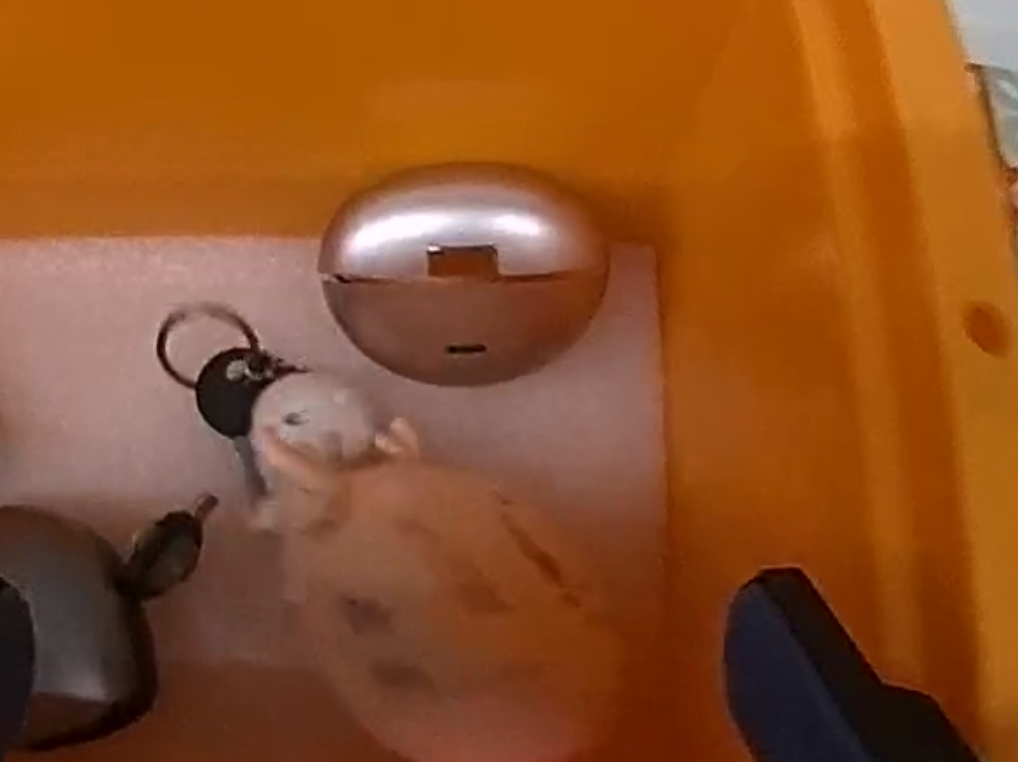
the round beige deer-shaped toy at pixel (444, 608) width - 5 centimeters
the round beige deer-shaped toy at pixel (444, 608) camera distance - 20 centimeters
